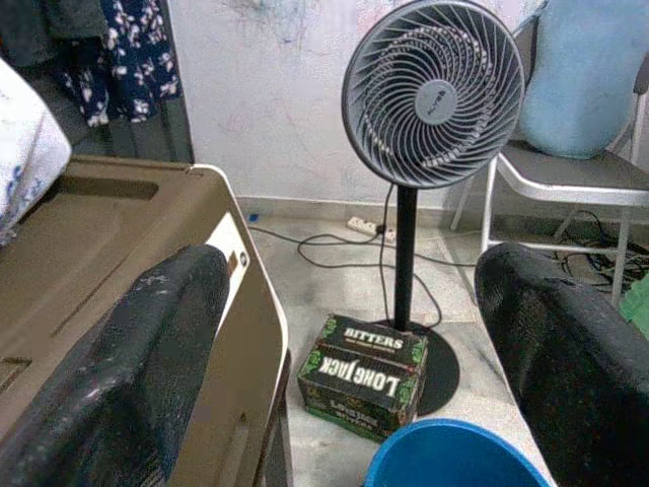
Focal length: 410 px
Operator: depth from camera for the surface at 602,197
Report lengths in centimeters. No need to be exact. Answer in a sentence.
Robot: In camera coordinates, the surface at 602,197 has a depth of 102 centimeters.
Operator: Need to know how much deeper the surface at 457,280 is than the surface at 572,336. Report lengths in centimeters. No need to be exact. Answer in a sentence.
Robot: Relative to the camera, the surface at 457,280 is deeper than the surface at 572,336 by 121 centimeters.
Operator: Looking at this photo, what's the depth of the surface at 106,245? Report lengths in centimeters. No need to be exact. Answer in a sentence.
Robot: The distance between the lens and the surface at 106,245 is 27 centimeters.
Operator: Roughly how far is the surface at 457,280 from the surface at 602,197 in the actual scene? Report lengths in centimeters. No need to be exact. Answer in a sentence.
Robot: The Euclidean distance from the surface at 457,280 to the surface at 602,197 measures 44 centimeters.
Operator: Where along the depth axis is the surface at 566,151, counting from the camera? Report lengths in centimeters. No need to be exact. Tell me briefly.
Robot: The depth of the surface at 566,151 is 117 centimeters.
Operator: What's the distance to the surface at 582,334 from the camera position? Report lengths in centimeters. No need to be exact. Tell me briefly.
Robot: The surface at 582,334 sits 6 centimeters from the camera.
Operator: depth from camera for the surface at 495,43
Report lengths in centimeters. No need to be exact. Answer in a sentence.
Robot: From the lens, the surface at 495,43 is about 57 centimeters away.
Operator: distance from the surface at 582,334 to the surface at 566,151? Report lengths in centimeters. No need to be exact. Answer in a sentence.
Robot: The vector from the surface at 582,334 to the surface at 566,151 has a length of 132 centimeters.
